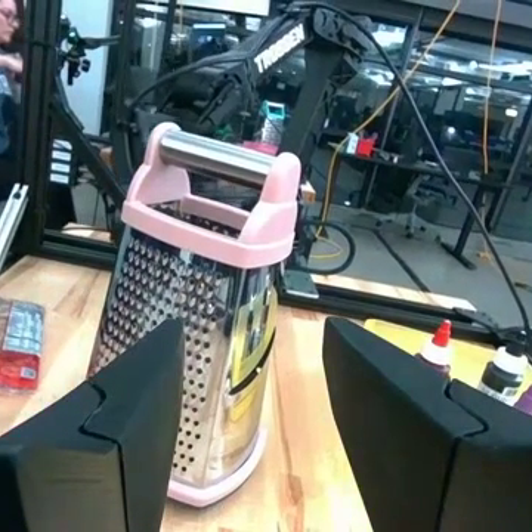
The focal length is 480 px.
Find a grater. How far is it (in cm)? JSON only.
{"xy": [203, 249], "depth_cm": 30.3}
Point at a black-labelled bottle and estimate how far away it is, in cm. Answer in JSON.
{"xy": [503, 377], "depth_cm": 47.3}
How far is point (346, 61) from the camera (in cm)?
63.8
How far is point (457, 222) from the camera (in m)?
4.854
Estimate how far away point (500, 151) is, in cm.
452.4
